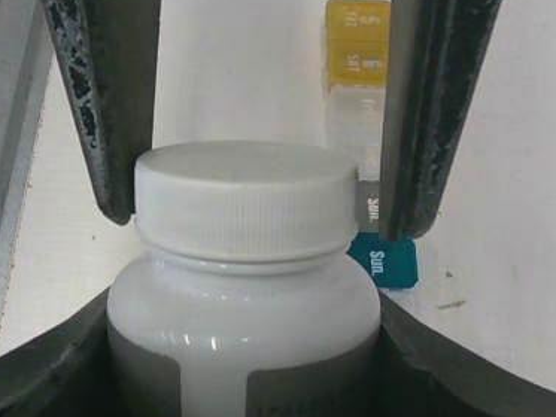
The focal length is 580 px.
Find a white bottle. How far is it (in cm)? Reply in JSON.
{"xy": [245, 317], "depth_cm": 8.9}
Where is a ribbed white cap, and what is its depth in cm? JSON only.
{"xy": [222, 201], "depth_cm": 8.5}
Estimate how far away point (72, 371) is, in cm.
8.5
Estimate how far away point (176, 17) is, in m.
0.357
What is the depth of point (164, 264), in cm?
9.5
